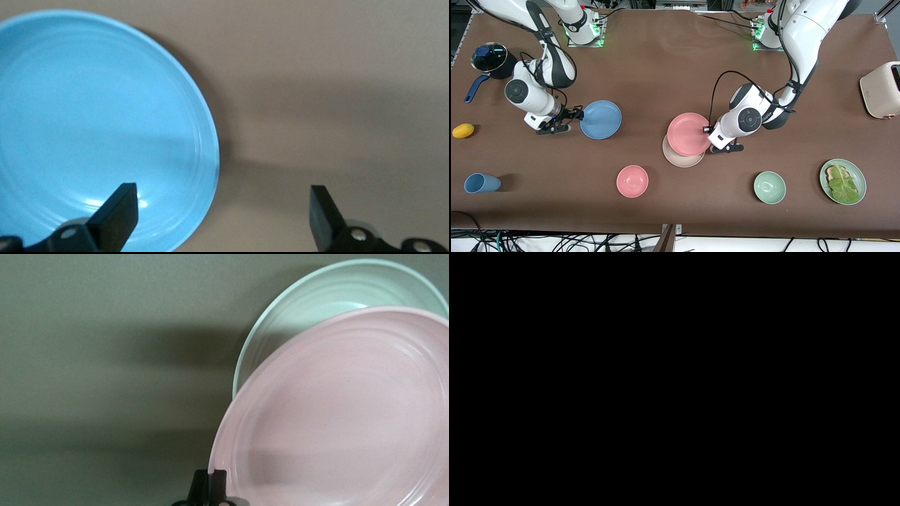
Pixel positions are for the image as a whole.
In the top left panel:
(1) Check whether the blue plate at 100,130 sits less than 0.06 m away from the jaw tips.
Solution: No
